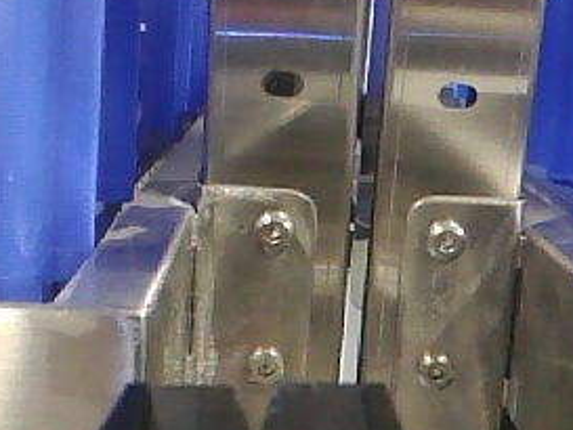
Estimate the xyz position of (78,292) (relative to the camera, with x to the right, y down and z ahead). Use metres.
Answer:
(-0.049, 0.018, 0.246)

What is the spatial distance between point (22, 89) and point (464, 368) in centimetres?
18.9

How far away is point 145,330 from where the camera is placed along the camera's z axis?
238mm

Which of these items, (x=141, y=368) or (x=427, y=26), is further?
(x=427, y=26)

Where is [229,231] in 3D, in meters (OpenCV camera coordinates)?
(-0.019, 0.006, 0.344)

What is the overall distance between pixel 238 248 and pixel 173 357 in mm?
60

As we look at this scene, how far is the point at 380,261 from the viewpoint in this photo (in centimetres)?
35.5

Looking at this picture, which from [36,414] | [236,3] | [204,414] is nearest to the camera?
[204,414]

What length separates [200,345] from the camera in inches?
14.04

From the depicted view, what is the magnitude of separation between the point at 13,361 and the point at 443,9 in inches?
7.03

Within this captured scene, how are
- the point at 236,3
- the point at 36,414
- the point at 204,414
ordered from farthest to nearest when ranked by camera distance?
the point at 236,3 > the point at 36,414 > the point at 204,414

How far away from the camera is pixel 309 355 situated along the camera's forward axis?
0.362m

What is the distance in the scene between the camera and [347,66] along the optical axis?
1.078 ft

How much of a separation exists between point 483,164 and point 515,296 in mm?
48

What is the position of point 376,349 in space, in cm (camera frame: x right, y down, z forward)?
(3.1, 4.6, 36.3)

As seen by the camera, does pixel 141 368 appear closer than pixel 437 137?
Yes

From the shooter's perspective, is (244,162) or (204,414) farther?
(244,162)

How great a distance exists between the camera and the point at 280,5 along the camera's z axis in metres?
0.320

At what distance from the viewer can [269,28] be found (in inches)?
12.68

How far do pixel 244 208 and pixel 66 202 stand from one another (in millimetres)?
78

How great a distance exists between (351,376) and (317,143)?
7.8 centimetres

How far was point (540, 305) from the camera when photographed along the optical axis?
341mm

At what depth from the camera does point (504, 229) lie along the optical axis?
355mm
